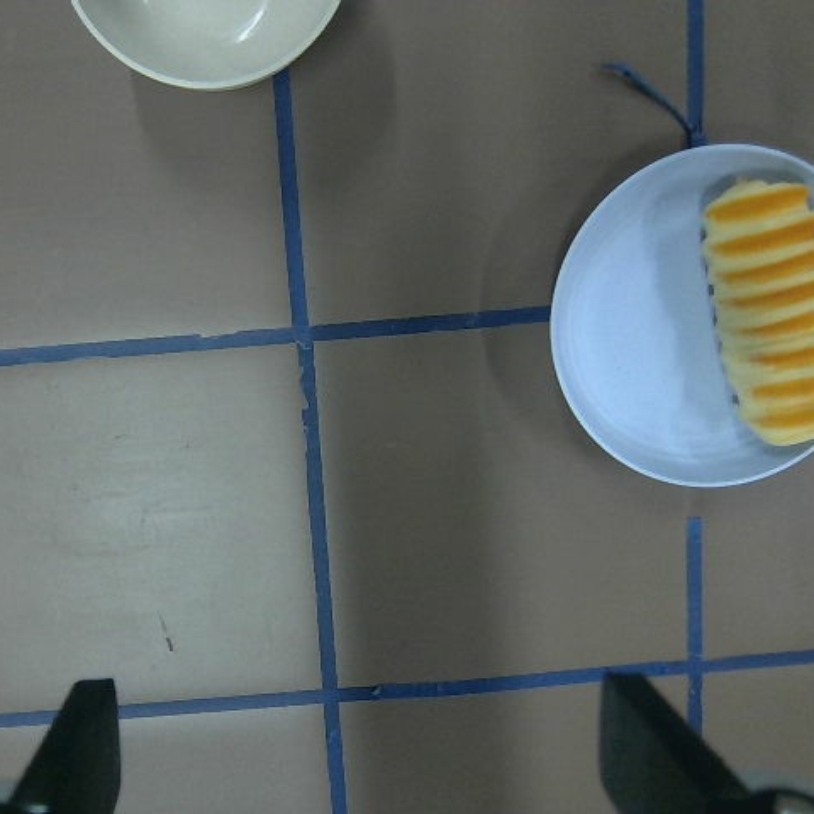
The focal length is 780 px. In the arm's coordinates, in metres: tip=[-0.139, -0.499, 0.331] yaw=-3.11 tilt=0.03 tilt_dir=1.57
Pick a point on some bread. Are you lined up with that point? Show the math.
Bread: pixel (760, 228)
Spot straight below the gripper: (313, 425)
Gap right in the image: about 0.252 m
Gap up in the image: about 0.115 m
Image right, in the arm's axes = (cos(yaw), sin(yaw)) = (cos(-3.11), sin(-3.11)) = (-1.000, -0.032)
Image up, in the arm's axes = (-sin(yaw), cos(yaw)) = (0.032, -1.000)
Move = gap right * image right + gap up * image up = 0.252 * (-1.000, -0.032) + 0.115 * (0.032, -1.000) = (-0.248, -0.123) m
Goal = tip + move = (-0.139, -0.499) + (-0.248, -0.123) = (-0.387, -0.622) m
Distance to move = sqrt((-0.248)^2 + (-0.123)^2) = 0.277 m
Lined up (within 0.02 m)? 0.277 >= 0.02, so no
